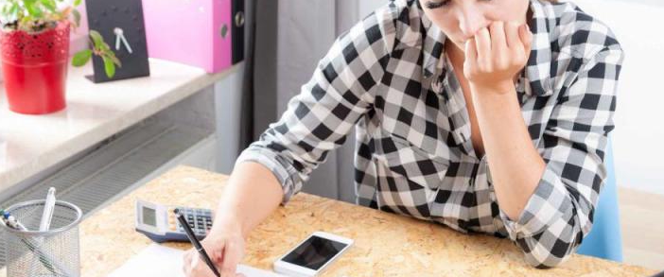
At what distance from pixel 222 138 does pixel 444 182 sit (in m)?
0.98

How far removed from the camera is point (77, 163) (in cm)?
208

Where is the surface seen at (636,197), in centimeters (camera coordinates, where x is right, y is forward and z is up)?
(74, 242, -14)

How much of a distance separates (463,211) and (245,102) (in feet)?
3.52

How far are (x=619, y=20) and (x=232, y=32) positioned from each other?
2.94ft

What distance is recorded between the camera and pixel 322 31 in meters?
2.28

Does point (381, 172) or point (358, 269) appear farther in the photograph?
point (381, 172)

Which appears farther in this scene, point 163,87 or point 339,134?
point 163,87

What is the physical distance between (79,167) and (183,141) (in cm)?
26

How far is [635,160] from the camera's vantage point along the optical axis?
2.40m

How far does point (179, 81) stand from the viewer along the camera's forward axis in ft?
6.90

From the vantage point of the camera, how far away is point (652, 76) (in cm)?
231

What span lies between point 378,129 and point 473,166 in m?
0.18

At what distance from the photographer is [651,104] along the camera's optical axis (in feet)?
7.65

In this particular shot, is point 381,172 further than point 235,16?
No

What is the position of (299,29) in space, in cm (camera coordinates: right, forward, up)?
(-8, 229, 25)

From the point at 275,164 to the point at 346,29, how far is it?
0.87 meters

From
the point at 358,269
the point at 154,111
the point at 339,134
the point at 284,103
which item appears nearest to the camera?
the point at 358,269

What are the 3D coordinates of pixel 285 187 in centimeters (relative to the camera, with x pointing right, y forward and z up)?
(-7, 152, -8)

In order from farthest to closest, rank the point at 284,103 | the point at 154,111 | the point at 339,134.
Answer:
the point at 284,103 → the point at 154,111 → the point at 339,134

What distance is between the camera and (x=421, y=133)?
156 cm

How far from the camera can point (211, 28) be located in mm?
2156

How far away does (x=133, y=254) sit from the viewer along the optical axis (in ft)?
4.43
